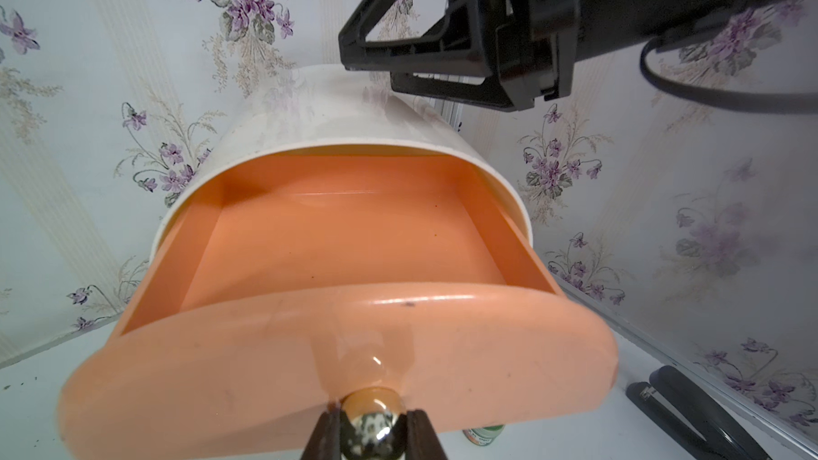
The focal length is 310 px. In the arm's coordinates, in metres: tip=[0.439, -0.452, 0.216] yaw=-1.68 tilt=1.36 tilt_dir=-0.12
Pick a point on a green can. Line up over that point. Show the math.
Green can: pixel (480, 438)
Where the gripper would land: (377, 424)
Gap right in the picture ≈ 0.106 m
Gap up in the picture ≈ 0.074 m (measured parallel to the ground, though from here the point appears below the landing spot)
Picture right, in the arm's axes = (cos(yaw), sin(yaw)) = (cos(-1.68), sin(-1.68)) = (-0.109, -0.994)
Picture up, in the arm's axes = (-sin(yaw), cos(yaw)) = (0.994, -0.109)
Move = gap right * picture right + gap up * picture up = 0.106 * (-0.109, -0.994) + 0.074 * (0.994, -0.109) = (0.062, -0.113) m
New position = tip + move = (0.439, -0.452) + (0.062, -0.113) = (0.501, -0.565) m
Length of the move = sqrt(0.062^2 + (-0.113)^2) = 0.129 m
Lined up before the move (within 0.02 m)? 0.129 >= 0.02, so no
